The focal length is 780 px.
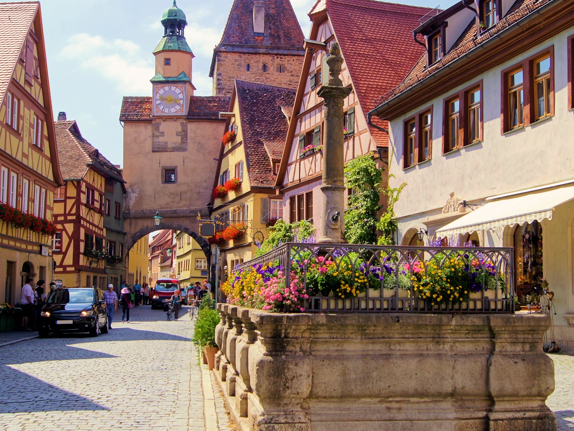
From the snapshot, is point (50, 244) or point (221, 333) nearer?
point (221, 333)

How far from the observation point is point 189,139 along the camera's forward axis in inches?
2028

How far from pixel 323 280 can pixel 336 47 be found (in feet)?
14.8

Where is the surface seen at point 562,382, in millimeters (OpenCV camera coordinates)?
(3775, 2292, 10542)

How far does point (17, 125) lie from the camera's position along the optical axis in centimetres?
2741

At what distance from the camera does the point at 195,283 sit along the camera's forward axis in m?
60.5

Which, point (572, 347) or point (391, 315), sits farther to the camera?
point (572, 347)

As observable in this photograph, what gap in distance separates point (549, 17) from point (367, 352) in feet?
36.3

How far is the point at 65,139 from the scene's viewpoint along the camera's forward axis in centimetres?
4696

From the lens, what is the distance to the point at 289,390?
20.4ft

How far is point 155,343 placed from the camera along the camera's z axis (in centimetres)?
2016

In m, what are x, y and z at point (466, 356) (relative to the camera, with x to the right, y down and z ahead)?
(1.54, 1.21, 6.62)

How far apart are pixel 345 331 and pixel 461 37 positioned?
16.1 metres

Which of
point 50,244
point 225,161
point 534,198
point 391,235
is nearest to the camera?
point 534,198

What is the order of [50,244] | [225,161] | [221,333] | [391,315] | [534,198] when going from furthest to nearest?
[225,161] > [50,244] > [534,198] > [221,333] > [391,315]

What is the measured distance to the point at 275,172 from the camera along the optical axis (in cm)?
3949

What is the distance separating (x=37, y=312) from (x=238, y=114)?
67.7 feet

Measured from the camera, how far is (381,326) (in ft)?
21.2

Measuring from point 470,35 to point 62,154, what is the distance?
31000 millimetres

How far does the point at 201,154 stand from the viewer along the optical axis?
51432 millimetres

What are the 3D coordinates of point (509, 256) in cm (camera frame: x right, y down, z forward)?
(206, 38, 709)

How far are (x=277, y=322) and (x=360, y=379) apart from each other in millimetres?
873

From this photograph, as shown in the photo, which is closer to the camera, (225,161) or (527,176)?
(527,176)
